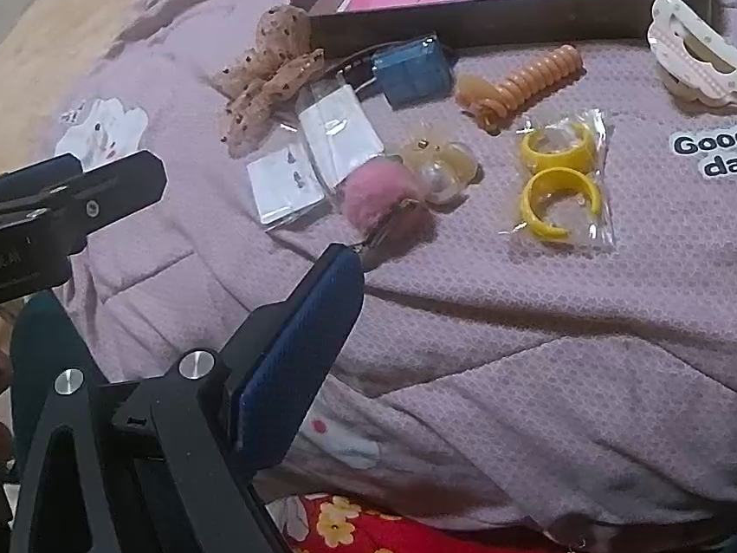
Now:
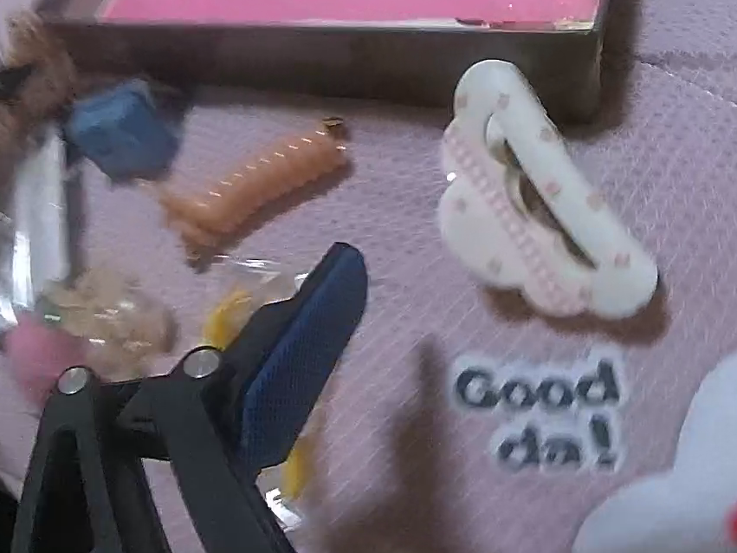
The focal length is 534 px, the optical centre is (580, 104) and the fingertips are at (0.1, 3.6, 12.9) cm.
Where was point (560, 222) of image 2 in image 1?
[713, 54]
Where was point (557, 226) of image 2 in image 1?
[711, 58]
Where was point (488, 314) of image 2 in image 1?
[681, 115]
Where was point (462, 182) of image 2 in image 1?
[662, 47]
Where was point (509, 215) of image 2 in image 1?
[688, 57]
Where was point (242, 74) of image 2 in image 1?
[484, 37]
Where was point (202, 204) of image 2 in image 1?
[500, 89]
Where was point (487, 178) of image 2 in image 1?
[674, 44]
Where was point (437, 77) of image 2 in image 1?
[628, 15]
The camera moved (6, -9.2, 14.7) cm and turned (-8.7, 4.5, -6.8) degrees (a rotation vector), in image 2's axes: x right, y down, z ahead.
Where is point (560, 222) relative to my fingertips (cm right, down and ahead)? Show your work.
Match in image 1: (713, 54)
Lens distortion: small
With the camera's turn undone = (713, 54) rotated by (8.7, -4.5, 6.8) degrees = (682, -14)
Disparity in y = -14 - 222 = -236 px
Pixels from centre = -14 - 104 = -118 px
Depth = (focal length * move down - pixels from centre * move ahead) / disparity = (534 * (-9.2) - (-118) * 14.7) / (-236) = (-4912.8 - (-1734.6)) / (-236) = -3178.2 / (-236) = 13.5 cm
Right of the camera = (x - centre x) * depth / focal length = (560 - 580) * 13.5 / 534 = -0.5 cm
Down from the camera = (y - centre y) * depth / focal length = (222 - 104) * 13.5 / 534 = 3.0 cm
From the fingertips = (right, down, depth) - fingertips = (-0.5, 3.0, 13.5) - (0.1, 3.6, 12.9) = (-0.6, -0.6, 0.6) cm
Between the fingers? maybe
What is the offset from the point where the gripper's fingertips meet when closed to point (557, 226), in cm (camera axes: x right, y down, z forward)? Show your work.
Match in image 1: (711, 58)
Lens distortion: small
With the camera's turn undone = (711, 58) rotated by (8.7, -4.5, 6.8) degrees = (679, -10)
Disparity in y = -10 - 226 = -236 px
Pixels from centre = -10 - 104 = -114 px
Depth = (focal length * move down - pixels from centre * move ahead) / disparity = (534 * (-9.2) - (-114) * 14.7) / (-236) = (-4912.8 - (-1675.8)) / (-236) = -3237 / (-236) = 13.7 cm
Right of the camera = (x - centre x) * depth / focal length = (557 - 580) * 13.7 / 534 = -0.6 cm
Down from the camera = (y - centre y) * depth / focal length = (226 - 104) * 13.7 / 534 = 3.1 cm
From the fingertips = (right, down, depth) - fingertips = (-0.6, 3.1, 13.7) - (0.1, 3.6, 12.9) = (-0.7, -0.5, 0.8) cm
Between the fingers? maybe
